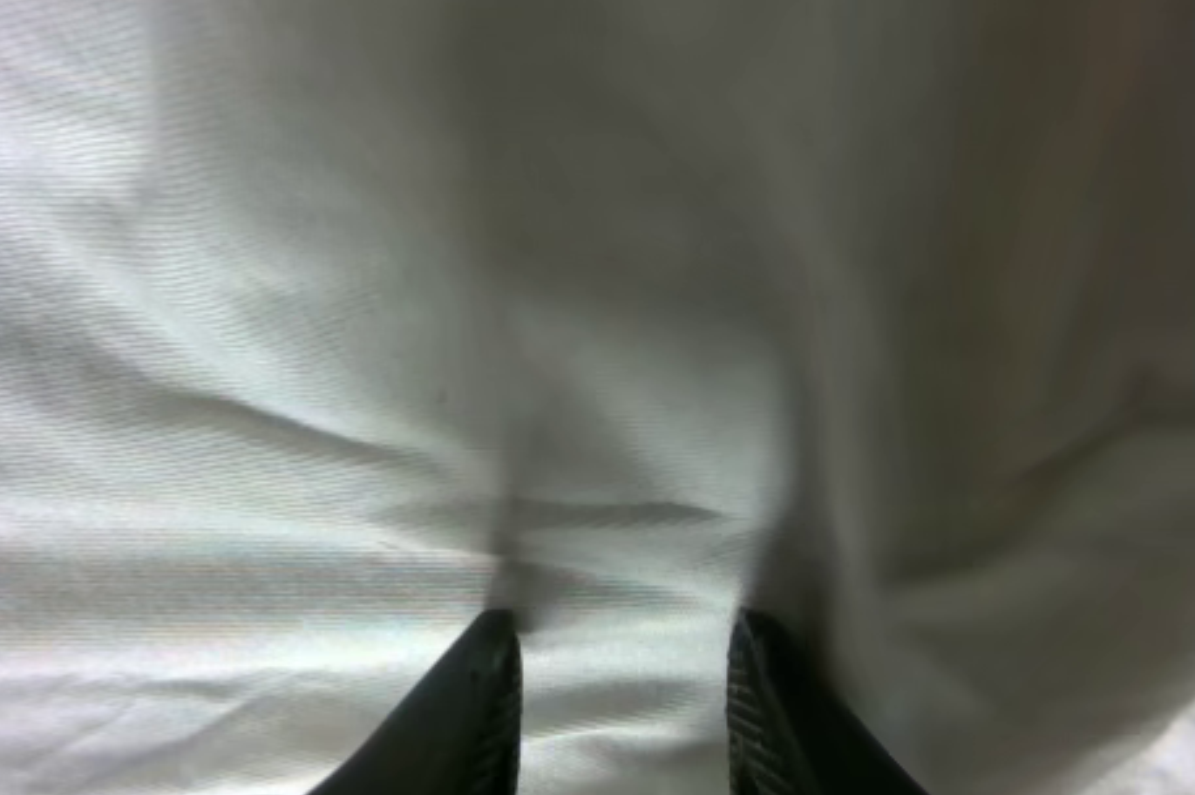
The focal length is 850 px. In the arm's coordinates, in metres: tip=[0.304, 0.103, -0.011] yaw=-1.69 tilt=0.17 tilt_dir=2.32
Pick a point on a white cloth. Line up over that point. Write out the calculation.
White cloth: pixel (390, 228)
Going straight down, the gripper lands at: (631, 654)
Offset right in the image ≈ -0.020 m
Offset up in the image ≈ 0.052 m
Image right, in the arm's axes = (cos(yaw), sin(yaw)) = (cos(-1.69), sin(-1.69)) = (-0.119, -0.993)
Image up, in the arm's axes = (-sin(yaw), cos(yaw)) = (0.993, -0.119)
Move = offset right × image right + offset up × image up = -0.020 × (-0.119, -0.993) + 0.052 × (0.993, -0.119) = (0.054, 0.014) m
Target = tip + move = (0.304, 0.103) + (0.054, 0.014) = (0.358, 0.117) m
Length of the move = √(0.054² + 0.014²) = 0.056 m
Lined up before moving (within 0.02 m)? 0.056 ≥ 0.02, so no
